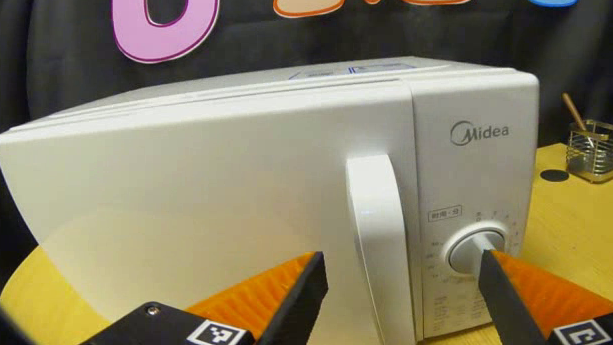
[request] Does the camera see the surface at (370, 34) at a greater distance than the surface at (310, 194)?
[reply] Yes
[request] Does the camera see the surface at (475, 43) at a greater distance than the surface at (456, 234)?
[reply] Yes
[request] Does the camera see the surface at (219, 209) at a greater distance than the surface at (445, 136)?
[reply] Yes
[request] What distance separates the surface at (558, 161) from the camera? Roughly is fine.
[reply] 0.43 meters
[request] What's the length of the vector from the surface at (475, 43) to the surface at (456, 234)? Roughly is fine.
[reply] 0.45 meters
